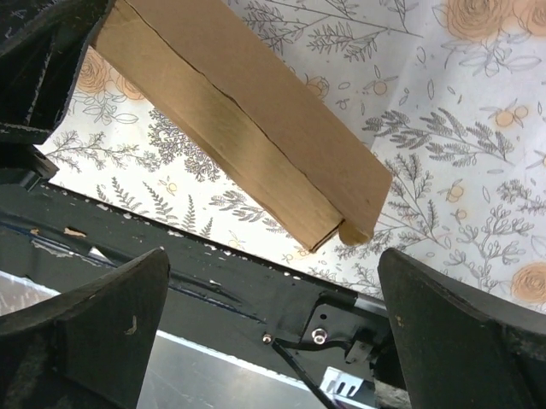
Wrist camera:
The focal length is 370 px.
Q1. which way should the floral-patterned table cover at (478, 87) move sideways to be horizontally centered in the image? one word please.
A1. Left.

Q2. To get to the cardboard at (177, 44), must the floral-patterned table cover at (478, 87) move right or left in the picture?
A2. Left.

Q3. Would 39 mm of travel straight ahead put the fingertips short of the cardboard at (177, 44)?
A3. Yes.

